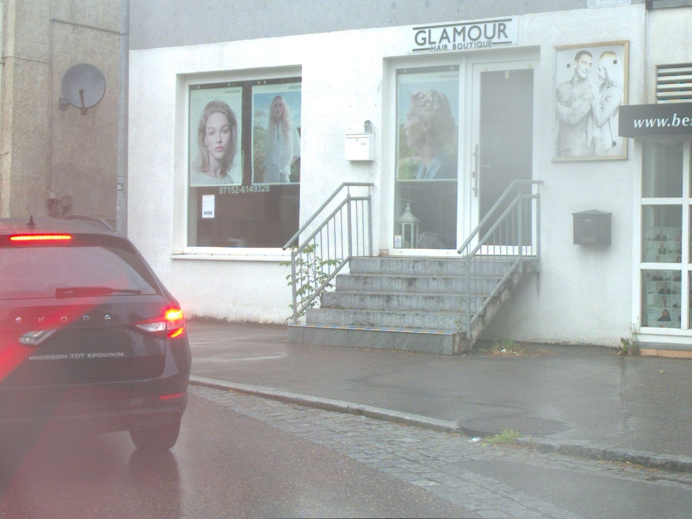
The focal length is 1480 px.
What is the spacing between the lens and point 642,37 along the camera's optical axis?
1571 centimetres

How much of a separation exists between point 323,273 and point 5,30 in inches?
280

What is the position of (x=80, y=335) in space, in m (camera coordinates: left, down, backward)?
(1.47, 0.42, -8.22)

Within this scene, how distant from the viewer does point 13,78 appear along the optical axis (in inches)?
861

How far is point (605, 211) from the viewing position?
16.0 m

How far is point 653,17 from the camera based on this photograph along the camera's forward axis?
15613mm

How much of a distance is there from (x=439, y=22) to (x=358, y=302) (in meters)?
3.44

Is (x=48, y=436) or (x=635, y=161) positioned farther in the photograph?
(x=635, y=161)

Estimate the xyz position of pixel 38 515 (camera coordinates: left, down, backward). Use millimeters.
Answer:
(1659, 1375, -8031)

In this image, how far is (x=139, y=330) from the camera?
8405 mm

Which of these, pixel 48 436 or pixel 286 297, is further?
pixel 286 297

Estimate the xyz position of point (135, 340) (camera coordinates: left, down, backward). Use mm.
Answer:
(1173, 449, -8281)

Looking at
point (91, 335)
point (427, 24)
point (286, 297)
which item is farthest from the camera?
point (286, 297)

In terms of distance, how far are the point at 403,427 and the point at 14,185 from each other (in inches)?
495

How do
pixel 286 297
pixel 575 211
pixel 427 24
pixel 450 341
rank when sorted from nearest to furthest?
pixel 450 341, pixel 575 211, pixel 427 24, pixel 286 297

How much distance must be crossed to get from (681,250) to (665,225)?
0.31 meters

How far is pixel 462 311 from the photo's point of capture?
51.4 ft

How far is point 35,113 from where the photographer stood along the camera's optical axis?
72.1 feet

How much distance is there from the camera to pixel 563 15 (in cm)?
1626

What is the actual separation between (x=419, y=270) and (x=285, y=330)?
8.26ft

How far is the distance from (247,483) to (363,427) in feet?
7.16

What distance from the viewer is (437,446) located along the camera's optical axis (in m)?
10.0
